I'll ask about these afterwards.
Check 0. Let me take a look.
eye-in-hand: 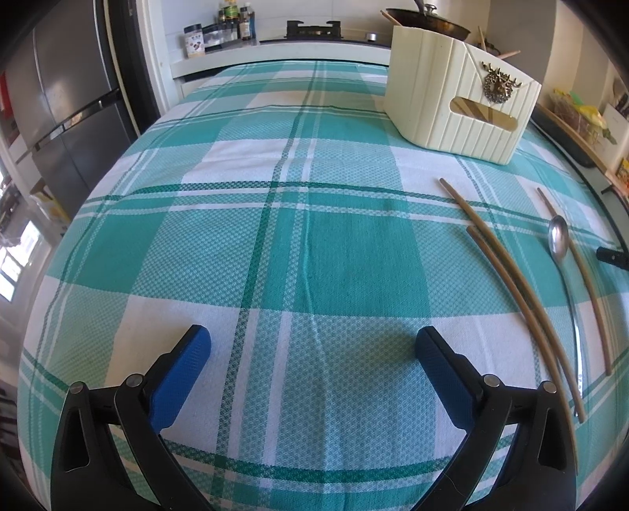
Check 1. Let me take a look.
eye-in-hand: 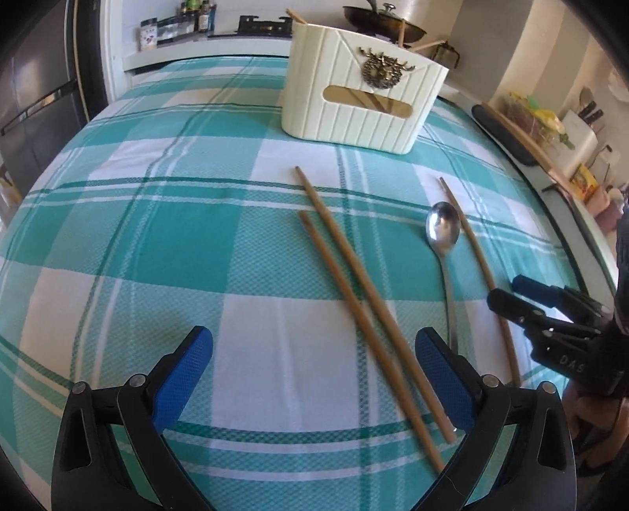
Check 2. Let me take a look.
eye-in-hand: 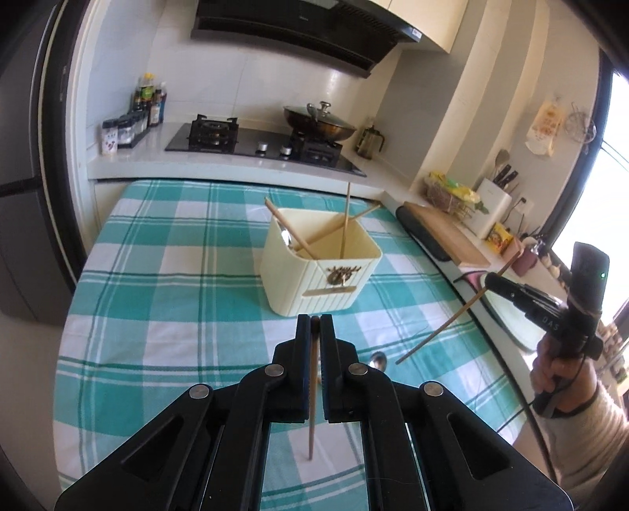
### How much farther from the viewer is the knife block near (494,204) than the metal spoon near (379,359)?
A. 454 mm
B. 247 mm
A

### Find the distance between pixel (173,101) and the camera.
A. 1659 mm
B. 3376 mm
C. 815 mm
C

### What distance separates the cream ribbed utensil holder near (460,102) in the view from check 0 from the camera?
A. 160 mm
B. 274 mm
A

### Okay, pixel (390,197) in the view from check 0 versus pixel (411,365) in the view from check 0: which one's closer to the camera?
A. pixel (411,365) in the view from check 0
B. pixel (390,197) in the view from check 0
A

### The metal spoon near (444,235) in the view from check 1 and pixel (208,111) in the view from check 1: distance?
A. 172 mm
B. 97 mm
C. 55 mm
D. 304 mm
D

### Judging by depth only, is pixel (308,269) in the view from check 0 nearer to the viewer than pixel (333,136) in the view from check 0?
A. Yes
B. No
A

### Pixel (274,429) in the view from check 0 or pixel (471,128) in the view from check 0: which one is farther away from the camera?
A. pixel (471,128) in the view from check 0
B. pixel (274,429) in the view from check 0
A

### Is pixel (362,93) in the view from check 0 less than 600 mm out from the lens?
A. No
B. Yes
B

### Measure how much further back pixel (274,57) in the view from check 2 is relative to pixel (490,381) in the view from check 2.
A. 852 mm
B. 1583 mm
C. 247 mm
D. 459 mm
D

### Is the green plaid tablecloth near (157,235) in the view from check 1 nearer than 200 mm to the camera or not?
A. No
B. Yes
B

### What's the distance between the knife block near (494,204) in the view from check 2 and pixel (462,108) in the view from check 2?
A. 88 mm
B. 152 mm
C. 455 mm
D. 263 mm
C

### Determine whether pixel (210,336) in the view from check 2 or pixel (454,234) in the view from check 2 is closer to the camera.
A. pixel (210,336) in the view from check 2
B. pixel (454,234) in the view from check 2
A

